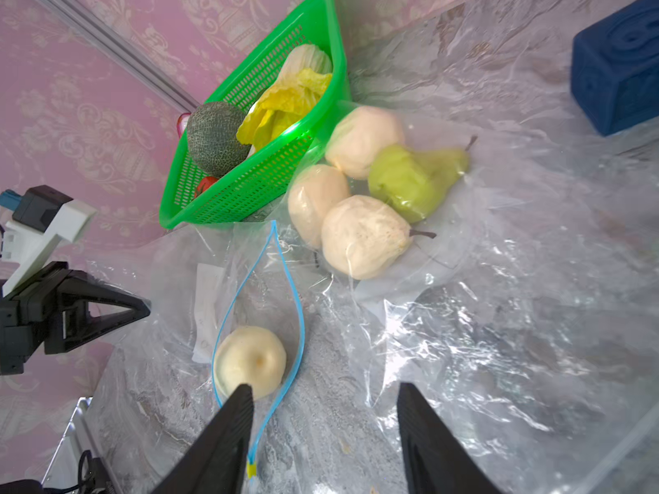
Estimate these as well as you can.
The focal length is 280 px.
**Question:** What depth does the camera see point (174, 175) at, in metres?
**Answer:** Around 0.503 m.

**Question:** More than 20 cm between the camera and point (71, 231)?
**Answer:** Yes

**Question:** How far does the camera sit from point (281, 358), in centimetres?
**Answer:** 28.8 cm.

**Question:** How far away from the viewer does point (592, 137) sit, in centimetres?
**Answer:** Estimated at 22.1 cm.

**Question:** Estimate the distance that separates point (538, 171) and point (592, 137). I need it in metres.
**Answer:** roughly 0.040 m

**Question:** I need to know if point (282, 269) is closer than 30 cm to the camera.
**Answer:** No

